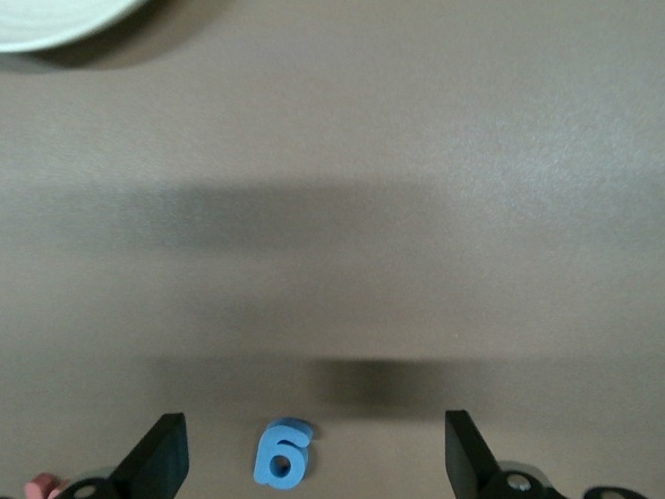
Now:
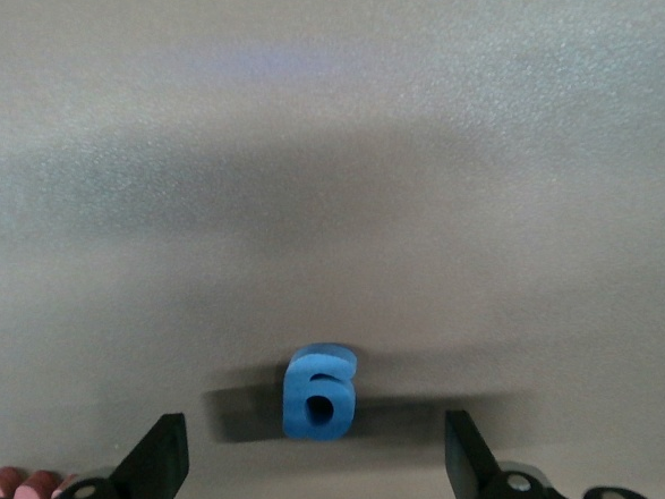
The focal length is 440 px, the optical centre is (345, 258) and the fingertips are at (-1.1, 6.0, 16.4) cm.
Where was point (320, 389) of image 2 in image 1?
[283, 451]
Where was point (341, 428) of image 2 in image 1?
[294, 480]
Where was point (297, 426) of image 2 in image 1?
[263, 475]
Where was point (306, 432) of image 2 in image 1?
[269, 480]
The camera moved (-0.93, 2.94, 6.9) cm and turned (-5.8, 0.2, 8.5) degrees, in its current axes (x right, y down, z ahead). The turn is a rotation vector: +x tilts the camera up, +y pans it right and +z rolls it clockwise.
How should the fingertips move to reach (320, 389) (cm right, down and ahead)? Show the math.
In image 1: (283, 451)
Lens distortion: small
Without the rotation = (283, 451) rotated by (5.8, -0.2, -8.5) degrees = (309, 407)
Parallax in y = 407 - 389 = 18 px
Pixels from centre = 407 - 258 = 149 px
Depth = (focal length × move down - pixels from centre × move ahead) / parallax = (440 × 2.94 - 149 × 6.9) / 18 = (1293.6 - 1028.1) / 18 = 265.5 / 18 = 14.8 cm
Right of the camera = (x - centre x) × depth / focal length = (320 - 345) × 14.8 / 440 = -0.8 cm
Down from the camera = (y - centre y) × depth / focal length = (389 - 258) × 14.8 / 440 = 4.4 cm
From the fingertips = (right, down, depth) - fingertips = (-0.8, 4.4, 14.8) - (-1.1, 6.0, 16.4) = (0.3, -1.6, -1.6) cm
If I closed now, would that point be between the fingertips? no
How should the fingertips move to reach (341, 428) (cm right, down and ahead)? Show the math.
In image 1: (294, 480)
Lens distortion: small
Without the rotation = (294, 480) rotated by (5.8, -0.2, -8.5) degrees = (323, 432)
Parallax in x = 323 - 341 = -18 px
Pixels from centre = 323 - 345 = -22 px
Depth = (focal length × move right - pixels from centre × move ahead) / parallax = (440 × (-0.93) - (-22) × 6.9) / (-18) = (-409.2 - (-151.8)) / (-18) = -257.4 / (-18) = 14.3 cm
Right of the camera = (x - centre x) × depth / focal length = (341 - 345) × 14.3 / 440 = -0.1 cm
Down from the camera = (y - centre y) × depth / focal length = (428 - 258) × 14.3 / 440 = 5.5 cm
From the fingertips = (right, down, depth) - fingertips = (-0.1, 5.5, 14.3) - (-1.1, 6.0, 16.4) = (1.0, -0.5, -2.1) cm
If I closed now, would that point be between the fingertips? yes
